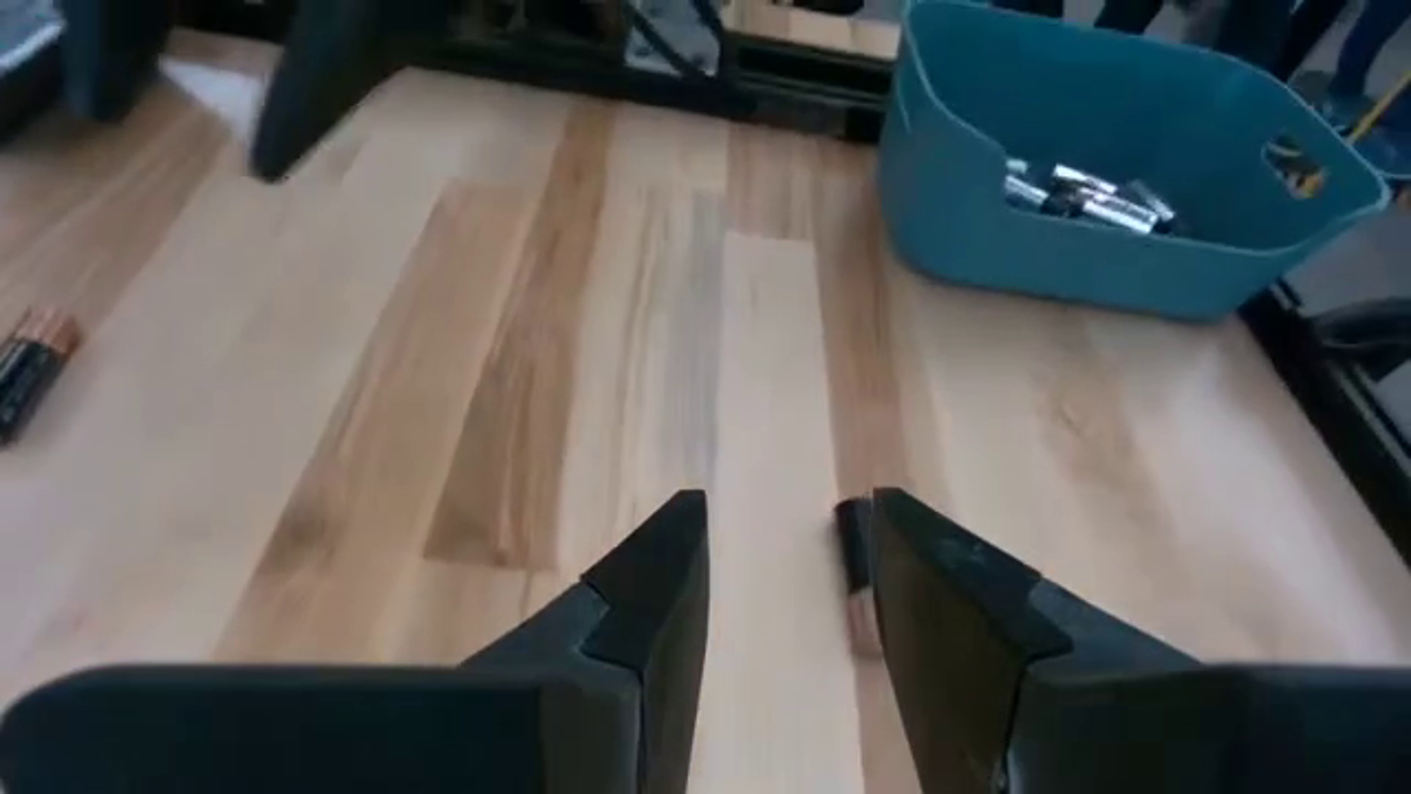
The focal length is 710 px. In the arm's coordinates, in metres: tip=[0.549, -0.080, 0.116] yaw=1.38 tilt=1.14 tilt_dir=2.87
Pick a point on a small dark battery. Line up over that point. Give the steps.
Small dark battery: pixel (40, 342)
Where the gripper would land: (686, 761)
Error right in the image ≈ -0.218 m
Error up in the image ≈ 0.113 m
Image right, in the arm's axes = (cos(yaw), sin(yaw)) = (cos(1.38), sin(1.38)) = (0.190, 0.982)
Image up, in the arm's axes = (-sin(yaw), cos(yaw)) = (-0.982, 0.190)
Move = error right * image right + error up * image up = -0.218 * (0.190, 0.982) + 0.113 * (-0.982, 0.190) = (-0.152, -0.193) m
Goal = tip + move = (0.549, -0.080) + (-0.152, -0.193) = (0.397, -0.273) m
Length of the move = sqrt((-0.152)^2 + (-0.193)^2) = 0.246 m
Lined up before the move (within 0.02 m)? 0.246 >= 0.02, so no
